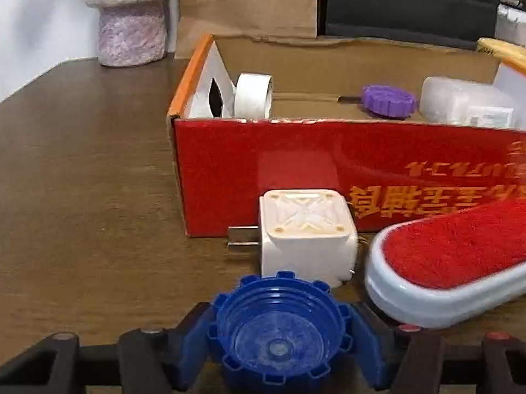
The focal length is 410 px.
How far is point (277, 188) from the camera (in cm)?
20.6
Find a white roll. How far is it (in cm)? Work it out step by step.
Location: (252, 102)
Edges: (235, 94), (271, 98)
Size in pixels = sqrt((271 - 235)**2 + (98 - 94)**2) = 36 px
Real size ~ 3.0 cm
Distance = focal length * real size / size in pixels = 410 * 3.0 / 36 = 34.2 cm
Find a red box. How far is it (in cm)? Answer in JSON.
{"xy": [394, 171], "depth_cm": 20.5}
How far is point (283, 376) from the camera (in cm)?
12.2
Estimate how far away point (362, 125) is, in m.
0.19
